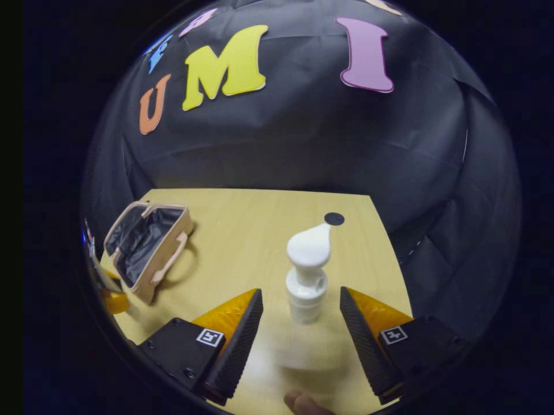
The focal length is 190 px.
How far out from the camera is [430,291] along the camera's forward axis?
0.534 meters

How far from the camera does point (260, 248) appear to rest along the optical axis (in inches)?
15.76

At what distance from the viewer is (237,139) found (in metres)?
0.531

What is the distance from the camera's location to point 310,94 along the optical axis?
0.390 meters

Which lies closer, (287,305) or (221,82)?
(287,305)

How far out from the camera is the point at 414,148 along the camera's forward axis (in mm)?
417

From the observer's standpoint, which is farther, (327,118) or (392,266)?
(327,118)

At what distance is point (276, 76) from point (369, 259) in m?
0.580

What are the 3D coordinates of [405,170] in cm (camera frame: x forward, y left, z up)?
(46.5, -40.4, 14.0)

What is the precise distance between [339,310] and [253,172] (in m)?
0.514

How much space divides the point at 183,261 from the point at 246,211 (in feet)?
0.792

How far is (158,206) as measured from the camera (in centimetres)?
51.1

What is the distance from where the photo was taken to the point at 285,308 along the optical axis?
0.267 metres

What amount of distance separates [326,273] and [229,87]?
625 mm

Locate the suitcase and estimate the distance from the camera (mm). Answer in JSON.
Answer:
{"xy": [150, 248], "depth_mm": 414}

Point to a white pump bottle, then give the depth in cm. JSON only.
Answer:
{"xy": [307, 276], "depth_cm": 14.9}

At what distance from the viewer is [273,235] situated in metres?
0.432

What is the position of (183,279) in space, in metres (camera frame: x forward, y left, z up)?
(0.339, 0.215, -0.179)
